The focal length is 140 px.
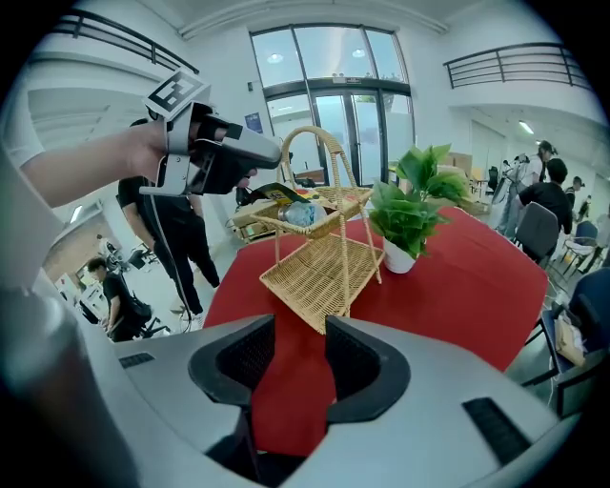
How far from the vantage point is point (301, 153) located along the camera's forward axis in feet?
9.305

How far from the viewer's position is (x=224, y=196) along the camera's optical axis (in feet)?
9.533

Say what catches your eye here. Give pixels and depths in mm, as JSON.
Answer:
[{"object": "basket", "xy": [319, 272], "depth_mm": 383}]

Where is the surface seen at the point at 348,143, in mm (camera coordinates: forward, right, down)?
(2759, 1032, -2288)

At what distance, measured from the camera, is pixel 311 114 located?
240.8 centimetres

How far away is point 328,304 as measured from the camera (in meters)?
0.297

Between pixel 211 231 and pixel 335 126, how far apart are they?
355.7 centimetres

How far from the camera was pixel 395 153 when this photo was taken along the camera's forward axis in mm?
2838

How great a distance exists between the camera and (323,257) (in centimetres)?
42.4

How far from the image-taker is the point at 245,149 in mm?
145

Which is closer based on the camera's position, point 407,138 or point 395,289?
point 395,289

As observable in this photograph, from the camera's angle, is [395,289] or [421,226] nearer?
[421,226]

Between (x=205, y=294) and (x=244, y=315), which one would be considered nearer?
(x=244, y=315)

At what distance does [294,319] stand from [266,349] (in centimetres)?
22.8

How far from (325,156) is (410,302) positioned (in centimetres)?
337.7

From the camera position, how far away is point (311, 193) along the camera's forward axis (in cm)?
28.5

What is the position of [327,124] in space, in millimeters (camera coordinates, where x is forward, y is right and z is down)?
(2530, 537, -2591)

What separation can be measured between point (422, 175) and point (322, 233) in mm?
262
